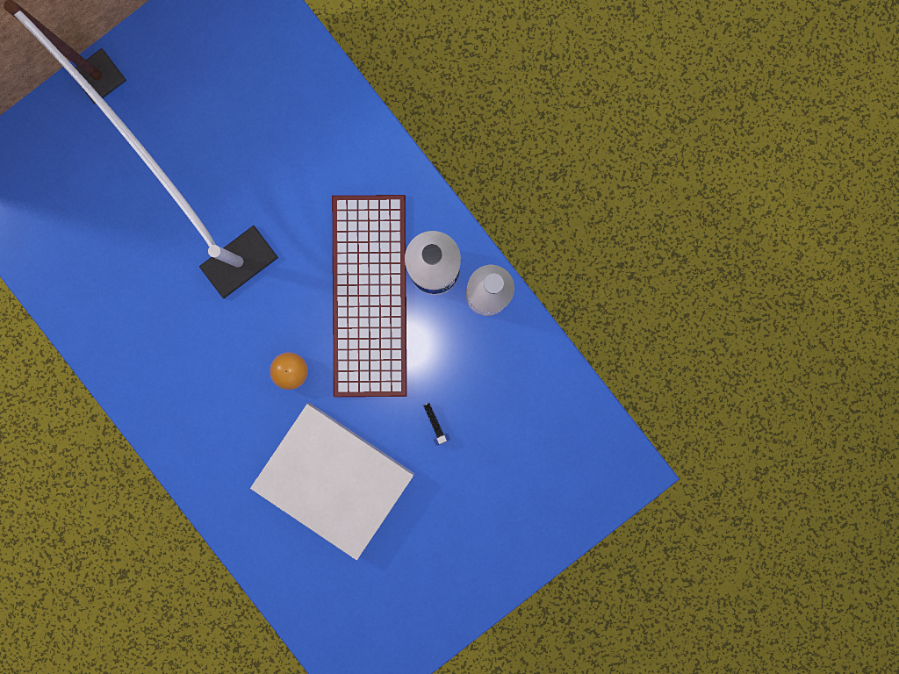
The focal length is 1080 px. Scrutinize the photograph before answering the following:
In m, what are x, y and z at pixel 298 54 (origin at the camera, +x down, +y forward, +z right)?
(-0.505, 1.940, -0.270)

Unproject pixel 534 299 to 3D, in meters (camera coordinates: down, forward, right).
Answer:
(-0.067, 1.931, 0.151)

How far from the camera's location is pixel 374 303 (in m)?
1.91

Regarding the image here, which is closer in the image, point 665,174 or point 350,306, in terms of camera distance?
point 350,306

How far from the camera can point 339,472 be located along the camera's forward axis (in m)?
1.89

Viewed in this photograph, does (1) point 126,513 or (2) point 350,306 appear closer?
(2) point 350,306

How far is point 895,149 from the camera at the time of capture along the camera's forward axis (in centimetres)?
258.0

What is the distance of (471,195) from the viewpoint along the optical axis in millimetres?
2579

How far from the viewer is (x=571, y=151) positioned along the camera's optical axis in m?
2.58

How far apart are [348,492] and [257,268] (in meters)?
0.43

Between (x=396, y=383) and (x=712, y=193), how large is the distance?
42.09 inches

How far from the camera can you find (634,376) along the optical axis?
2.57 m

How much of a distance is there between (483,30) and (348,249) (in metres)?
0.92

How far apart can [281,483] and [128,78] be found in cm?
77.2

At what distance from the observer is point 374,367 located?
75.29 inches

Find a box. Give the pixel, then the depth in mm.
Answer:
[332,481], 1886 mm

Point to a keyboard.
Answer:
(369, 296)

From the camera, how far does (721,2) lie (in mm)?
2587
